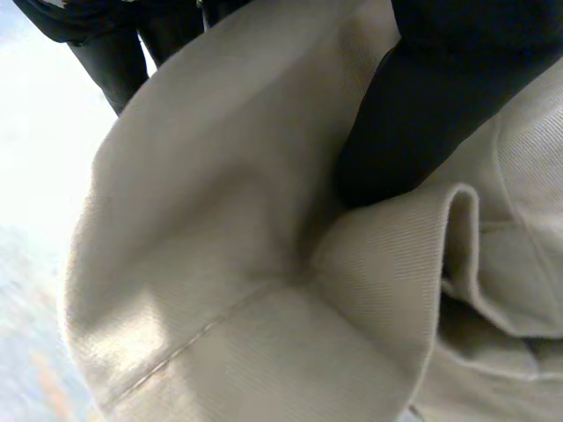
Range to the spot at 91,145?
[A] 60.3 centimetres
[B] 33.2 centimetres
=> A
